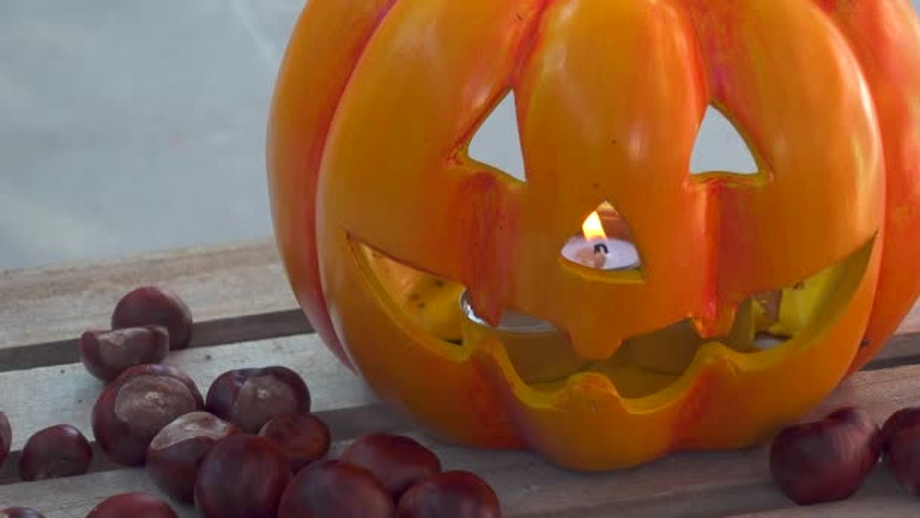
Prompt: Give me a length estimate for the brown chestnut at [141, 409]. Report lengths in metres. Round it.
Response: It's about 0.03 metres long.

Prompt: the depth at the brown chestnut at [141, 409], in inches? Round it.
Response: 26 inches from the camera.

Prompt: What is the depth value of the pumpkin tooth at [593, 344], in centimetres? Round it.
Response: Close to 61 centimetres.

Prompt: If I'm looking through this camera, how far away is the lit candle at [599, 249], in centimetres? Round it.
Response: Close to 69 centimetres.

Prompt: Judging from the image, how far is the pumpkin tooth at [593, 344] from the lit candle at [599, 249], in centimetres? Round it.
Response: The distance is about 9 centimetres.

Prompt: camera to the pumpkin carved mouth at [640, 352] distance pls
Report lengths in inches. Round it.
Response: Maybe 26 inches.

